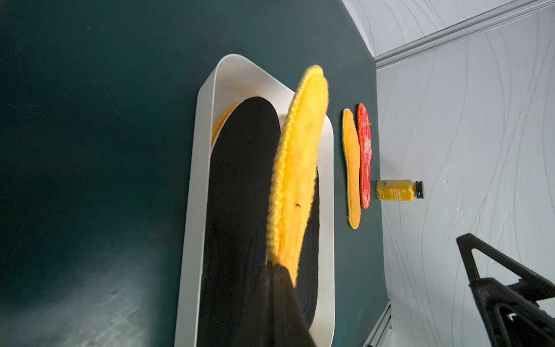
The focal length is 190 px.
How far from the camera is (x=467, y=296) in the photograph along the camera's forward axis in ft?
1.59

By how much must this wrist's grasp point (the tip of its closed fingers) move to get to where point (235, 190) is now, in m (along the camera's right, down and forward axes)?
(-0.033, -0.034, 0.066)

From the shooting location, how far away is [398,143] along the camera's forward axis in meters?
0.59

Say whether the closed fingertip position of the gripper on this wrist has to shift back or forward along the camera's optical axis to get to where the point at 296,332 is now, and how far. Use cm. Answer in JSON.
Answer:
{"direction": "back", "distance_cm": 3.7}

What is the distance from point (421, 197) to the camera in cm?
46.9

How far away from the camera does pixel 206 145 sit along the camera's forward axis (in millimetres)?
130

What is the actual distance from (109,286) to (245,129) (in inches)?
5.28

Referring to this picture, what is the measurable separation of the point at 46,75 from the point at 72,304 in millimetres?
114

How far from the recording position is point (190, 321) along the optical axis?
0.396ft

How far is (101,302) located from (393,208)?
657 millimetres

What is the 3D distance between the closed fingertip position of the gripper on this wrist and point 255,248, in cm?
8.2

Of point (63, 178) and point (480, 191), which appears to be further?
point (480, 191)

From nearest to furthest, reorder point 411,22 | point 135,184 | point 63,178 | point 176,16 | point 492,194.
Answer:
1. point 63,178
2. point 135,184
3. point 176,16
4. point 492,194
5. point 411,22

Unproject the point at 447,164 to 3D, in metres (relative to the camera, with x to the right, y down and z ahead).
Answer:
(0.463, -0.012, 0.521)

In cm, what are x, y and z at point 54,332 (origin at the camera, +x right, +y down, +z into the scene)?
(-11.3, 7.8, 9.8)

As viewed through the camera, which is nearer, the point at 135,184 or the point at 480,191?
the point at 135,184

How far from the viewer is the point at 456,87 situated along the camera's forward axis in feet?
1.71

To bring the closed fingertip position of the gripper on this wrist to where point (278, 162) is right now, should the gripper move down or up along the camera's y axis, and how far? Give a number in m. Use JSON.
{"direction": "up", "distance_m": 0.053}

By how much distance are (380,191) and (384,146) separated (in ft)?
0.52

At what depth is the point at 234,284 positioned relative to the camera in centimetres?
15.5

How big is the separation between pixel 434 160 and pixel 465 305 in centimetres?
34.8

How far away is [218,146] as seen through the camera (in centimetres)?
15.2

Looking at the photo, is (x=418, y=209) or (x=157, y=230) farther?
(x=418, y=209)

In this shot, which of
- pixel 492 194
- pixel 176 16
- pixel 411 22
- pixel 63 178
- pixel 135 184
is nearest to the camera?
pixel 63 178

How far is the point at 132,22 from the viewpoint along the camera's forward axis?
5.16 inches

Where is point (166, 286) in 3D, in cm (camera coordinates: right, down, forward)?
(-7.7, 7.9, 13.8)

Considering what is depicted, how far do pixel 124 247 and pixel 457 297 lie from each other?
2.371 feet
